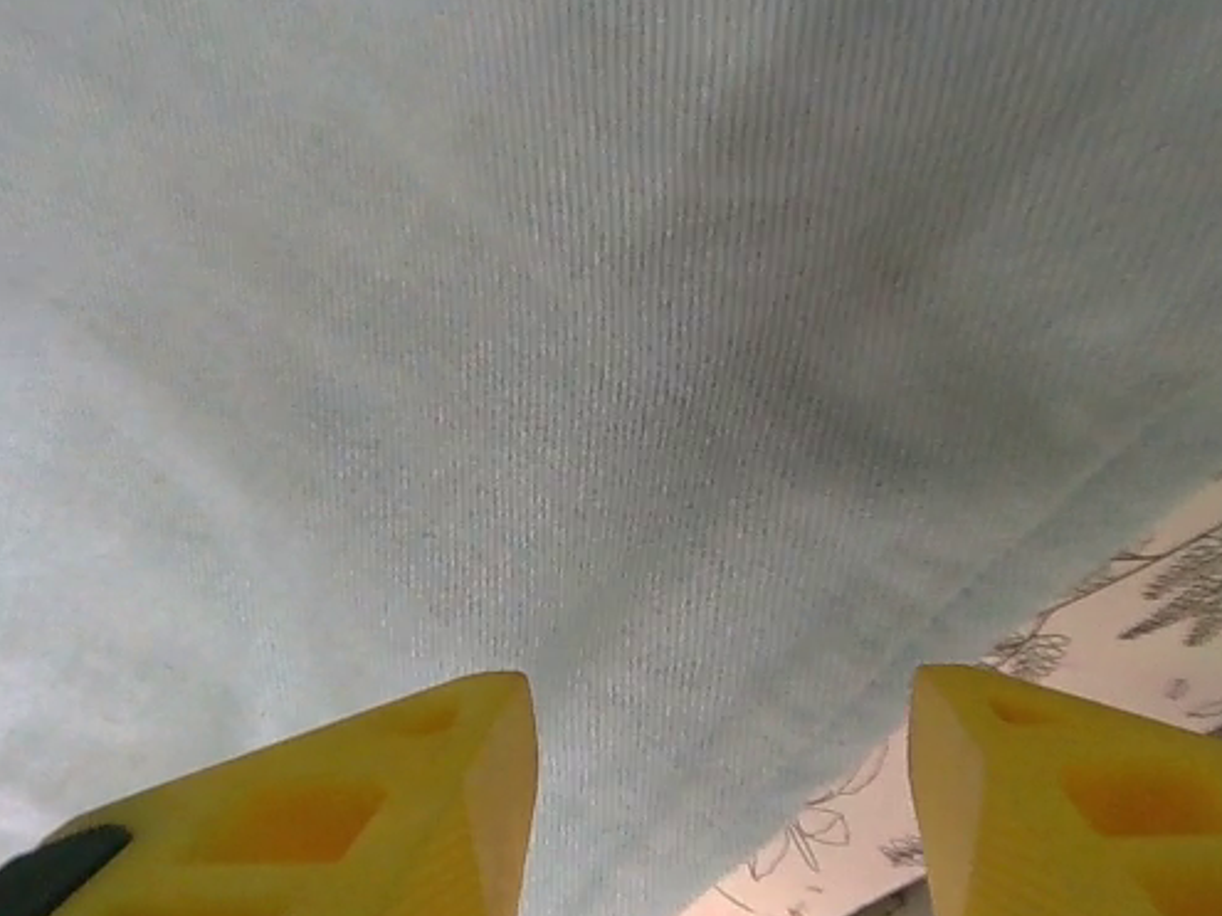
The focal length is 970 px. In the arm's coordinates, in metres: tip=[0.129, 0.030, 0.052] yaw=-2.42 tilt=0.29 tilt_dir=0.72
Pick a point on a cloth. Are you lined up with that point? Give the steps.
Cloth: pixel (638, 233)
Spot straight below the gripper: (809, 481)
Error right in the image ≈ -0.023 m
Error up in the image ≈ 0.033 m
Image right, in the arm's axes = (cos(yaw), sin(yaw)) = (cos(-2.42), sin(-2.42)) = (-0.751, -0.661)
Image up, in the arm's axes = (-sin(yaw), cos(yaw)) = (0.661, -0.751)
Move = error right * image right + error up * image up = -0.023 * (-0.751, -0.661) + 0.033 * (0.661, -0.751) = (0.039, -0.010) m
Target = tip + move = (0.129, 0.030) + (0.039, -0.010) = (0.168, 0.020) m
Length of the move = sqrt(0.039^2 + (-0.010)^2) = 0.040 m
Lined up (within 0.02 m)? 0.040 >= 0.02, so no
